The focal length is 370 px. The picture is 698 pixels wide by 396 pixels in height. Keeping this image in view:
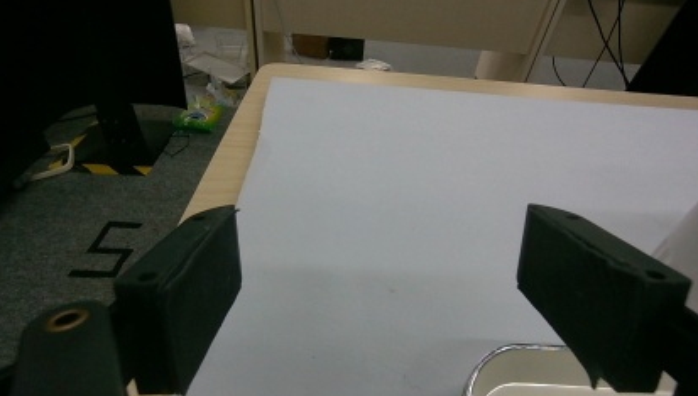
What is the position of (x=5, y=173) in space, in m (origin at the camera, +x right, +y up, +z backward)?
(-1.085, 0.078, -1.158)

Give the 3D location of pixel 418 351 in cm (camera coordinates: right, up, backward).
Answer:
(3.2, -7.2, -17.1)

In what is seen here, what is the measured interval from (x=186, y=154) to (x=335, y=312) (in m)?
1.40

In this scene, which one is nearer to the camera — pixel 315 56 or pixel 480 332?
pixel 480 332

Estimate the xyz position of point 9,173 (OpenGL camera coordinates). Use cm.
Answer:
(-108.5, 7.8, -116.9)

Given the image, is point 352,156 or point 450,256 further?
point 352,156

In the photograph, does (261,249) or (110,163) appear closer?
(261,249)

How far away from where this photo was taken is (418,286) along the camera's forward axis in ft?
0.65

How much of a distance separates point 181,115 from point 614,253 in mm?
1687

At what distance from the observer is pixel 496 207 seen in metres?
0.25

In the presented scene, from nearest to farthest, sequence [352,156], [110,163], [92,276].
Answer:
[352,156] < [92,276] < [110,163]

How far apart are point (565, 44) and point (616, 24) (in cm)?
17.5

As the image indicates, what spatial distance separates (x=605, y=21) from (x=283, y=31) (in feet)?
4.20

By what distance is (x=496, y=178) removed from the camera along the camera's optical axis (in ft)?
0.91

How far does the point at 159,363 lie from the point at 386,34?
5.324ft

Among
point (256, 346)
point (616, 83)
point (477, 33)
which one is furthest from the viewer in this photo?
point (616, 83)

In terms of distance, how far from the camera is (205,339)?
0.08 metres

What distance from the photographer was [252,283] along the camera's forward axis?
0.630ft

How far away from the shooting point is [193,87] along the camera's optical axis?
1.77 m

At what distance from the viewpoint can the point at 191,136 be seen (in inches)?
59.28

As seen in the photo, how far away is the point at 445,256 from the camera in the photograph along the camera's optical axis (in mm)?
216

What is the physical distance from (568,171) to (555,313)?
0.24m

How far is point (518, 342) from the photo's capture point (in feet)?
0.58
